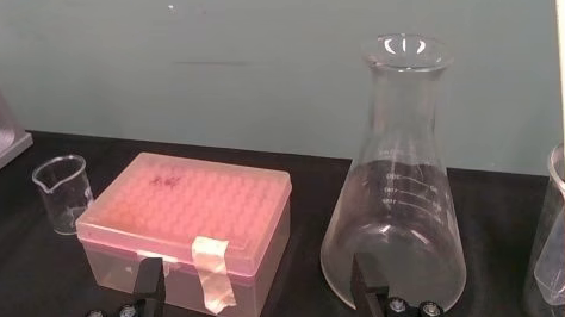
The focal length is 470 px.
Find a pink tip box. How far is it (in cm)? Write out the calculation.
Location: (213, 218)
Edge pixels: (92, 202), (283, 252)
Span in the image = √((283 - 92)² + (252 - 202)²) = 197 px
True span ≈ 12.4 cm
Distance from the camera = focal length · true span / span in the image = 470 · 12.4 / 197 = 29.6 cm
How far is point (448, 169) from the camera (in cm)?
37.9
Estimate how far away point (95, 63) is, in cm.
77.4
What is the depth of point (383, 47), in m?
0.234
